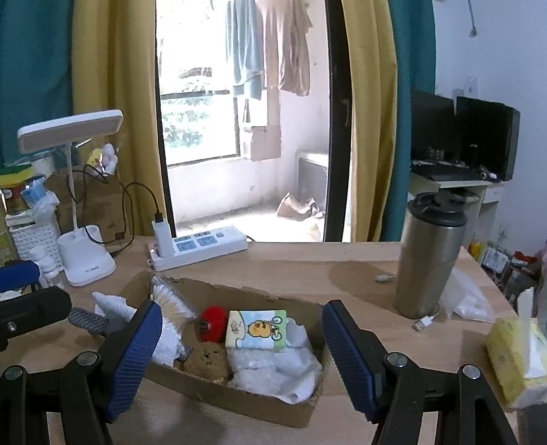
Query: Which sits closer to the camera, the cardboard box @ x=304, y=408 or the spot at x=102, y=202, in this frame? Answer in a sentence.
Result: Of the cardboard box @ x=304, y=408 and the spot at x=102, y=202, the lower depth value goes to the cardboard box @ x=304, y=408.
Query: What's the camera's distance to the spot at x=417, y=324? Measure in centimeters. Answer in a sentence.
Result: The range from the camera to the spot at x=417, y=324 is 33.3 cm.
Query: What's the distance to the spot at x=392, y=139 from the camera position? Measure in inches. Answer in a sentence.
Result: The spot at x=392, y=139 is at a depth of 37.5 in.
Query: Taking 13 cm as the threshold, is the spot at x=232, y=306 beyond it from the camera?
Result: Yes
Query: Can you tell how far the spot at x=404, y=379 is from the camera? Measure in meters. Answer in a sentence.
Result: The range from the camera to the spot at x=404, y=379 is 0.066 m.
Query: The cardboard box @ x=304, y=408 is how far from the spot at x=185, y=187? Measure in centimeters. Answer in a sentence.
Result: The distance of the spot at x=185, y=187 from the cardboard box @ x=304, y=408 is about 229.8 cm.
